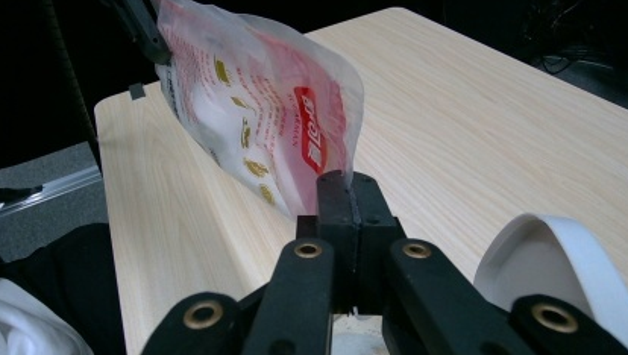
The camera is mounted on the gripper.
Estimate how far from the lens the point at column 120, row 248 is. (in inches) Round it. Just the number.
13
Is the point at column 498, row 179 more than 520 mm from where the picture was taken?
No.
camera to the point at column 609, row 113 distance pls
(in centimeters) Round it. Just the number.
40
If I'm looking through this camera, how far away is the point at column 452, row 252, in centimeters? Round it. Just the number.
29
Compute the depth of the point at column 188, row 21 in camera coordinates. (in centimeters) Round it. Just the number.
18
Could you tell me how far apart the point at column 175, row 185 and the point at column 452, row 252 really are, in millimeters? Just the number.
300
